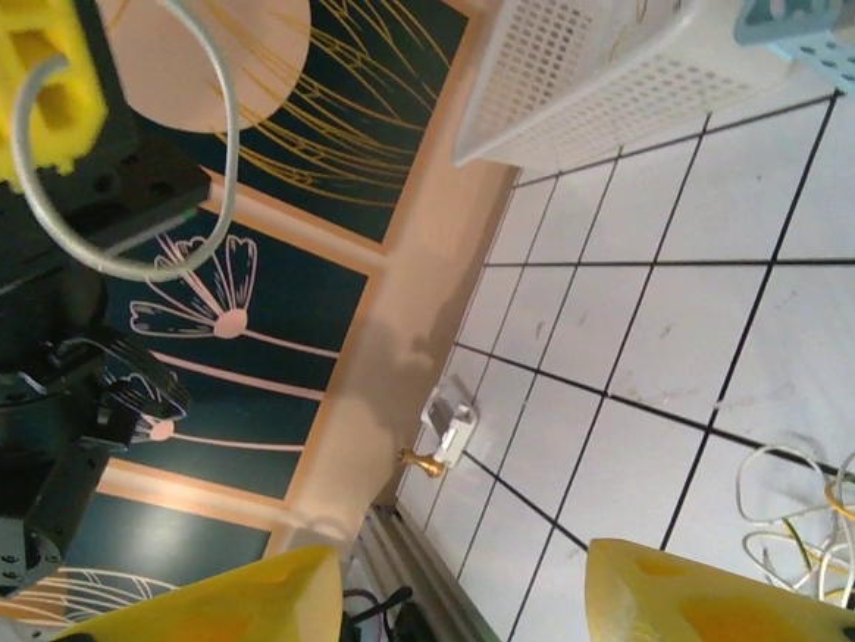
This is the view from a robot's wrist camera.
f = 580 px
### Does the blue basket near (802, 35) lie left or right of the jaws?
Right

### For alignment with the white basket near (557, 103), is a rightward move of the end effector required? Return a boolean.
True

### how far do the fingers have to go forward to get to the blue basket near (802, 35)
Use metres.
0.214 metres

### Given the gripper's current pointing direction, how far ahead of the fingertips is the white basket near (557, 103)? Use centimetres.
36.4 centimetres

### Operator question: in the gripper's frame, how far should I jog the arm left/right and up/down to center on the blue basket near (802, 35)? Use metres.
0.149 metres right, 0.086 metres up

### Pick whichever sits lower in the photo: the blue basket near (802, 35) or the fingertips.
The fingertips

